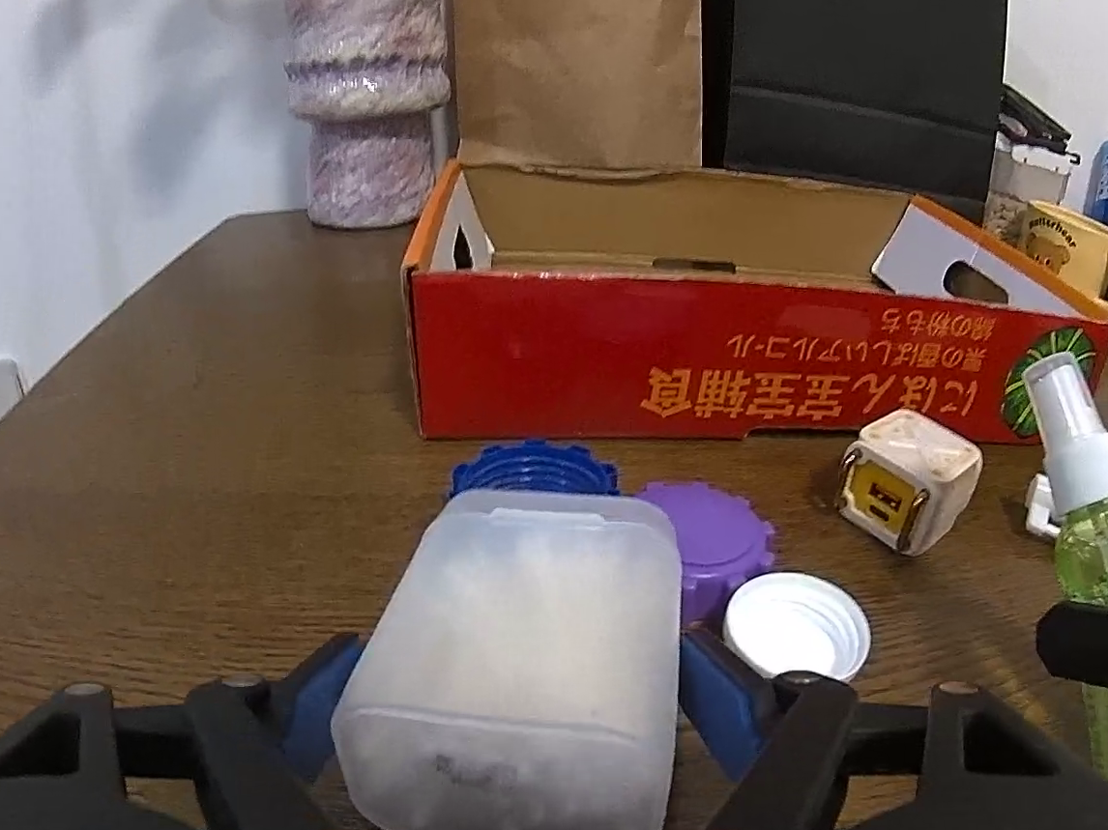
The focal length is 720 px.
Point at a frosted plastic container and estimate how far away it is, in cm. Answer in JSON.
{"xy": [510, 697], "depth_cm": 11.6}
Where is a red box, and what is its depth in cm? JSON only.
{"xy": [671, 303], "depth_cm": 25.2}
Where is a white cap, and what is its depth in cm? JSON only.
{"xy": [1085, 470], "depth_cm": 14.2}
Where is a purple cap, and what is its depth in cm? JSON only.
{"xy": [724, 544], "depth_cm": 20.9}
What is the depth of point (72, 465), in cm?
27.3
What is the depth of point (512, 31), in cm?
51.8
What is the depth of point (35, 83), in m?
0.553
